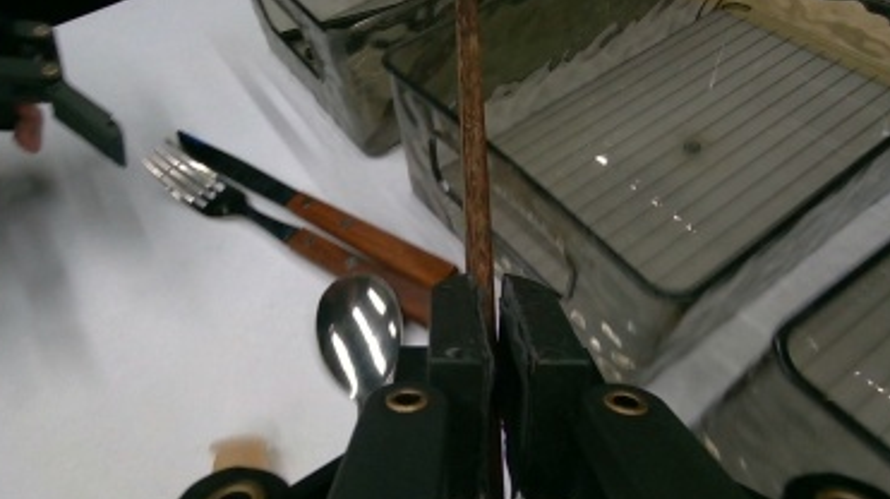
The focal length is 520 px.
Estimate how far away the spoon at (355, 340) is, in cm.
21.1
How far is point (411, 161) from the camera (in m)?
0.25
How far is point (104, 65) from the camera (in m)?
0.38
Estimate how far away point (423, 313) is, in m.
0.22
